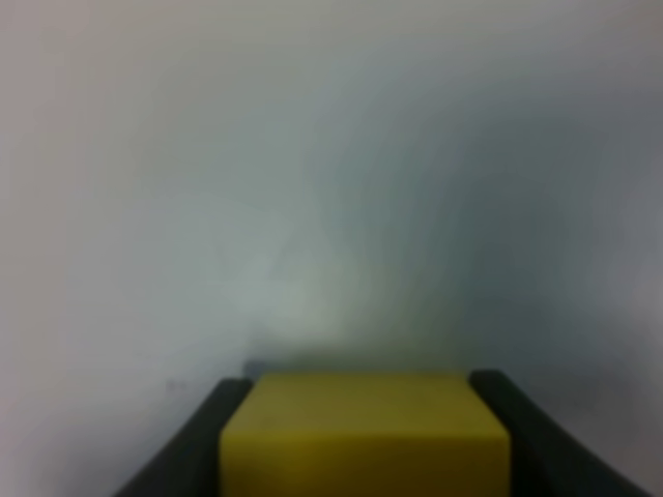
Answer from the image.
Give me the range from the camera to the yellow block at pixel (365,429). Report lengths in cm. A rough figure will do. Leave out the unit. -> 10
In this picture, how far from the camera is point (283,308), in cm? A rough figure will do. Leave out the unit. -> 14
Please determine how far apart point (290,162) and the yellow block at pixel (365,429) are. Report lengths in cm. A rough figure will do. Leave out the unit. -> 6
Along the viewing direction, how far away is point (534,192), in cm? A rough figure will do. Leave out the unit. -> 13
